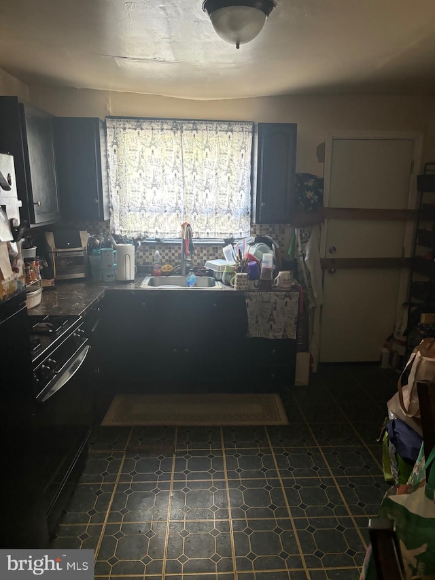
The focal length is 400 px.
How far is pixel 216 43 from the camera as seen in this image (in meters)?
2.09

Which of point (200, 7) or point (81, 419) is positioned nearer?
point (200, 7)

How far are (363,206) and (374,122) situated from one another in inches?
27.7

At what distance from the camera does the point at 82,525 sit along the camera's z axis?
191 centimetres

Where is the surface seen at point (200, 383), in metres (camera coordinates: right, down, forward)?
(-0.14, 0.74, 3.14)

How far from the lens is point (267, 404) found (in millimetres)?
3053

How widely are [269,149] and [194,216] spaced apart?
0.83m

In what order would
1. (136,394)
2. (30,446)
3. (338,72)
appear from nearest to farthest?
(30,446) → (338,72) → (136,394)

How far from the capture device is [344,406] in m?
3.05

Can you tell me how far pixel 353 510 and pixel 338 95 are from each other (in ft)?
9.99

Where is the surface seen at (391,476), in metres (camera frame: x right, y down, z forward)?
(0.73, 0.78, 1.66)

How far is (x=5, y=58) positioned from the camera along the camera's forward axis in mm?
2426

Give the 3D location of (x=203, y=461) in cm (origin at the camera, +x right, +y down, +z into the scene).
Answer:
(-8, 104, 241)

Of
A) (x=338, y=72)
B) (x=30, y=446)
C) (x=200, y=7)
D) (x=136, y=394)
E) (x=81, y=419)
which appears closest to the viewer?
(x=30, y=446)

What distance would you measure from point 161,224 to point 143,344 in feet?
3.46

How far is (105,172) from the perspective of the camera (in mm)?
3225

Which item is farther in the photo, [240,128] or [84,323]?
[240,128]

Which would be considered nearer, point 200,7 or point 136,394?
point 200,7

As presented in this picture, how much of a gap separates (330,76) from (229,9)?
4.63 feet

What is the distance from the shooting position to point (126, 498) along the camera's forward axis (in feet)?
6.90

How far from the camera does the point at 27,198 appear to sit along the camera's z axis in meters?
2.44

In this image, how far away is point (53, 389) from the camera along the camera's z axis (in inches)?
69.7

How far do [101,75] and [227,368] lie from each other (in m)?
2.31
